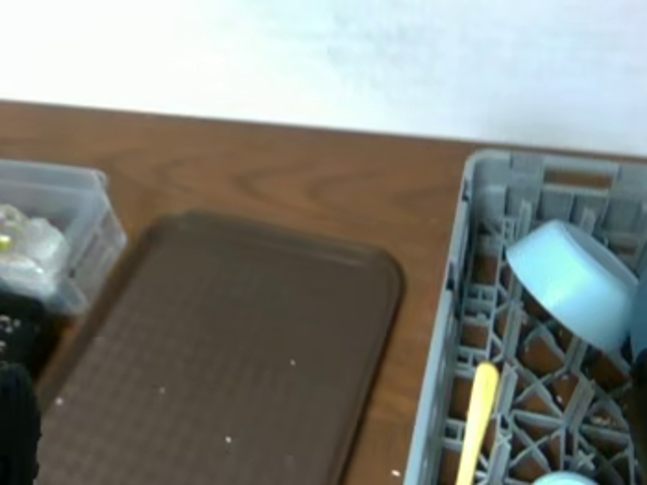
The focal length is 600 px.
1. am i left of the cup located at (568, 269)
yes
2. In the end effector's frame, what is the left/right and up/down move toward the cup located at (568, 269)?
18.6 cm right, 17.1 cm down
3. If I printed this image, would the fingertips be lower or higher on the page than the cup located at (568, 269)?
lower
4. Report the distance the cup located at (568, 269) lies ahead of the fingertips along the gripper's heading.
32.1 cm
